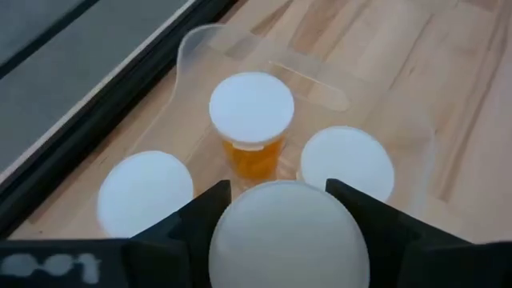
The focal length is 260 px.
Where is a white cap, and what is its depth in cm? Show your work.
Location: (146, 189)
Opposite edges: (97, 218), (183, 164)
Span in pixels = √((183 − 97)² + (218 − 164)²) = 102 px
Physical span ≈ 4.4 cm
Distance = focal length × physical span ÷ span in pixels = 260 × 4.4 ÷ 102 = 11.2 cm
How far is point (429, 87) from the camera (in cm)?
23.5
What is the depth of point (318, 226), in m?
0.069
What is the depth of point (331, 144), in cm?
12.9
